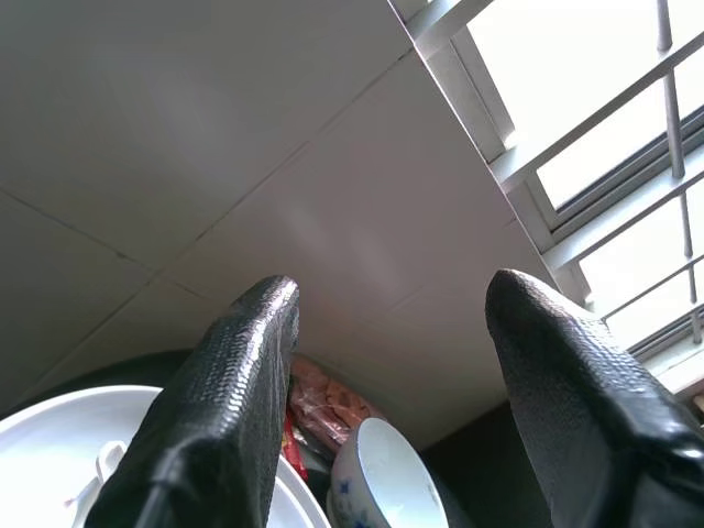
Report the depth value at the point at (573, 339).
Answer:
Along the camera's viewing axis, the point at (573, 339) is 6.9 centimeters out.
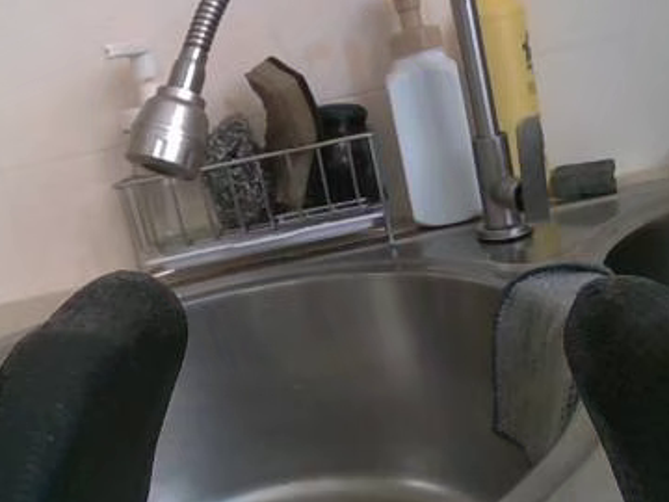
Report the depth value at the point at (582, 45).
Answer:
Along the camera's viewing axis, the point at (582, 45) is 59.1 centimeters out.
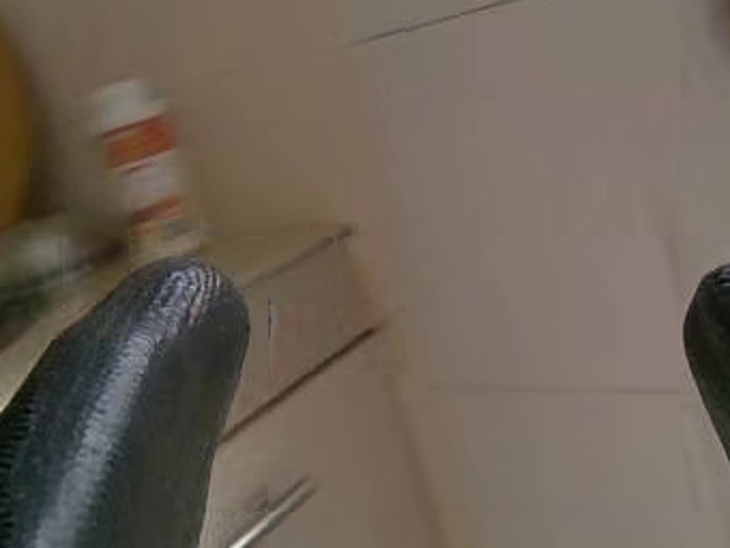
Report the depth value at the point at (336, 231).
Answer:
Along the camera's viewing axis, the point at (336, 231) is 57.5 centimeters out.
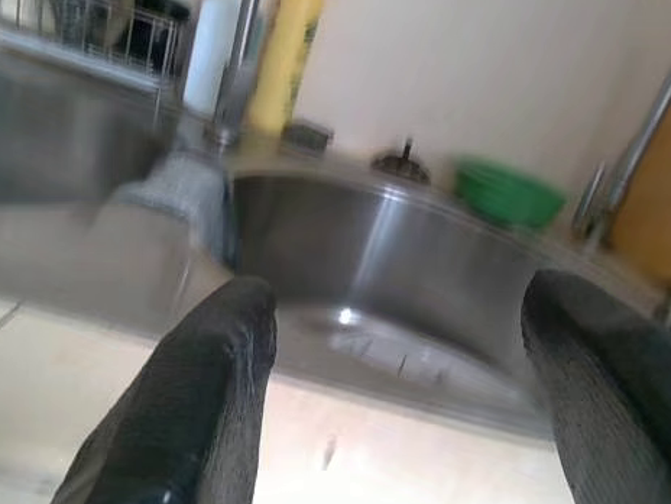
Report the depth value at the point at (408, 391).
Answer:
Along the camera's viewing axis, the point at (408, 391) is 26.9 centimeters out.
